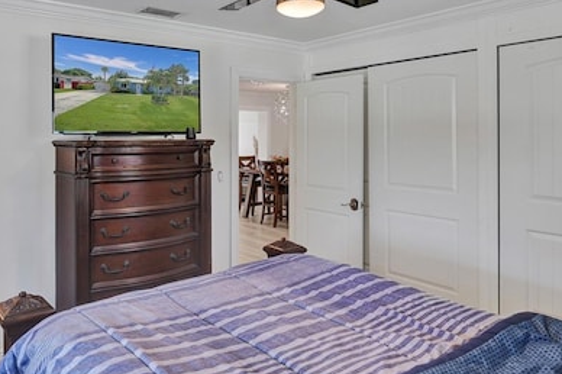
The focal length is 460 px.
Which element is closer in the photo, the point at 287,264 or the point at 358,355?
the point at 358,355

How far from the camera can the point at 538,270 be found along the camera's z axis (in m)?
3.15

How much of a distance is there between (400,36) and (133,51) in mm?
2069

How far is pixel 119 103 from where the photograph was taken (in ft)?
10.0

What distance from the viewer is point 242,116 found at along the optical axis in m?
10.3

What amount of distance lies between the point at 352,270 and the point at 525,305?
169cm

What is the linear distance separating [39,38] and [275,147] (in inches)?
300

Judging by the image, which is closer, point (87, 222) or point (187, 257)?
point (87, 222)

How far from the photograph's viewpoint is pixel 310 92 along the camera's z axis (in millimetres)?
4210

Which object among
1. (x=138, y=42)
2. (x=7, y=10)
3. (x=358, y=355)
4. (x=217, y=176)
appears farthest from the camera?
(x=217, y=176)

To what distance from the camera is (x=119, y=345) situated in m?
1.29

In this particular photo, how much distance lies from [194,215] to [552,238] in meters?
2.19

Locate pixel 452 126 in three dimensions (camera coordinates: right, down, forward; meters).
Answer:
(1.20, -0.44, 3.45)

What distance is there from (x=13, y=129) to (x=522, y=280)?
3358 mm

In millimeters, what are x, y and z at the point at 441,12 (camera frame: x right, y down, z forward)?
(1099, -1228, 3319)

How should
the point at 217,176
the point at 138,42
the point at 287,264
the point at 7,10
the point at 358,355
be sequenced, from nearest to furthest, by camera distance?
1. the point at 358,355
2. the point at 287,264
3. the point at 7,10
4. the point at 138,42
5. the point at 217,176

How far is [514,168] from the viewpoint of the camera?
3187mm

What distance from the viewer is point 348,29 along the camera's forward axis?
3.78 m

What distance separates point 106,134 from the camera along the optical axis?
9.90 feet

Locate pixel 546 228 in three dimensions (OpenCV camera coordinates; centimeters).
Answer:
(160, 24, 309)

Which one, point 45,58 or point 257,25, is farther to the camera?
point 257,25

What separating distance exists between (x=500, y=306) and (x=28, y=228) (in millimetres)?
3124

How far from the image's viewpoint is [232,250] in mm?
3899
